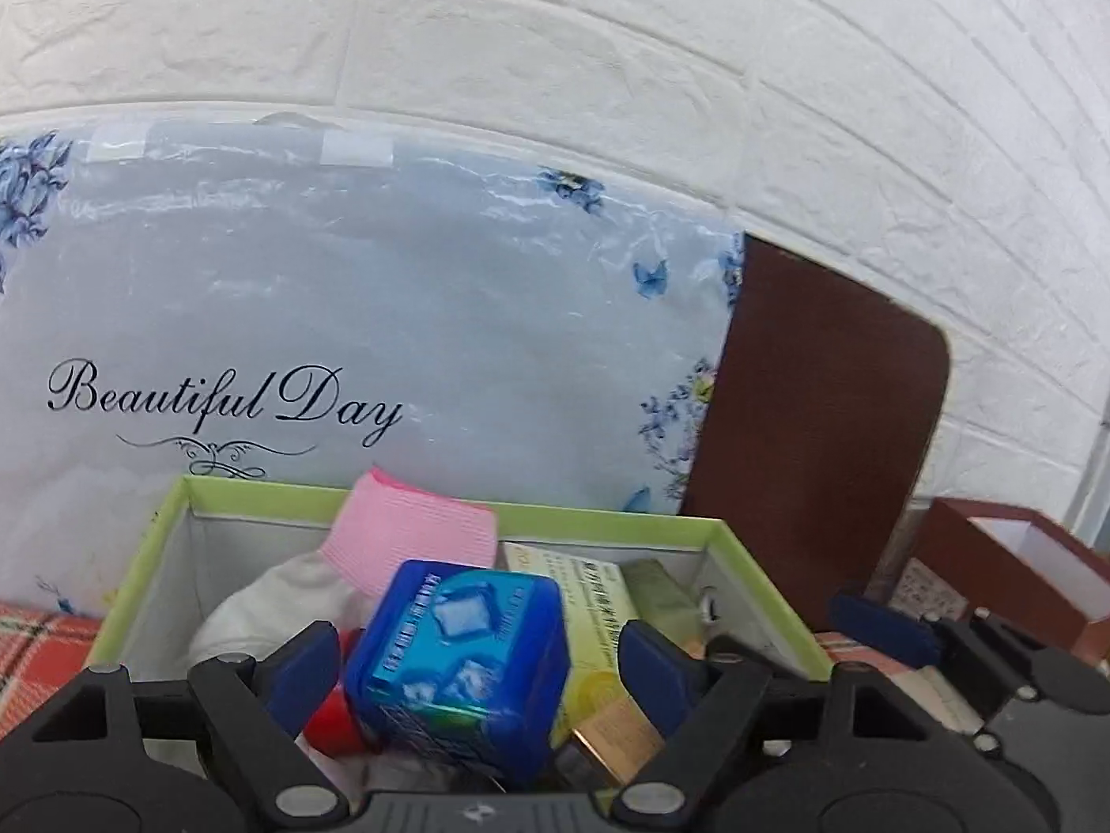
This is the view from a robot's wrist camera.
The blue cube-shaped gum box: how wide?
Options: 3 cm | 7 cm
-> 7 cm
